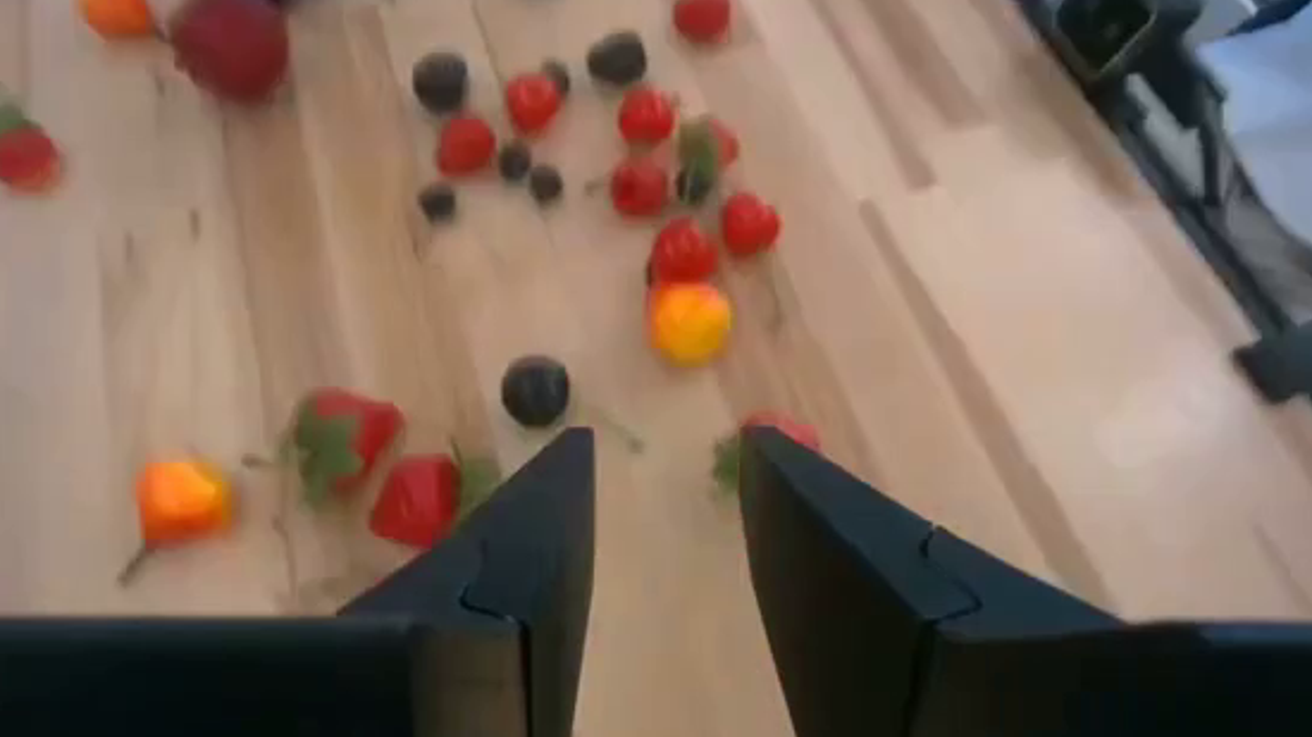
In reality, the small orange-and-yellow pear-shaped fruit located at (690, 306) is 0.030 m wide.
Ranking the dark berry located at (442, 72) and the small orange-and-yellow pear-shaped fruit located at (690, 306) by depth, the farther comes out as the dark berry.
